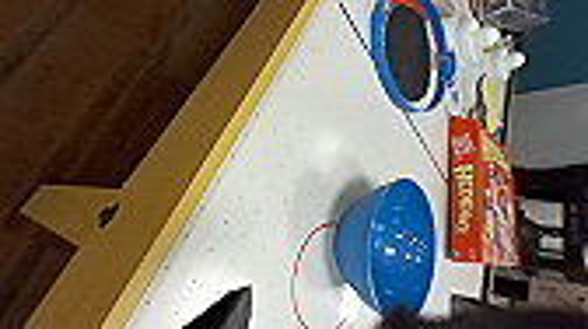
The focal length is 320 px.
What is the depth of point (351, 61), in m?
0.418
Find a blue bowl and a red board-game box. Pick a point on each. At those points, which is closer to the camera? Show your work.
Blue bowl: pixel (383, 236), depth ≈ 41.9 cm
Red board-game box: pixel (481, 211), depth ≈ 57.0 cm
Depths: 41.9 < 57.0
Answer: blue bowl
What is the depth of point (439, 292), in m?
0.586
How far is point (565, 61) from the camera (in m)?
1.299
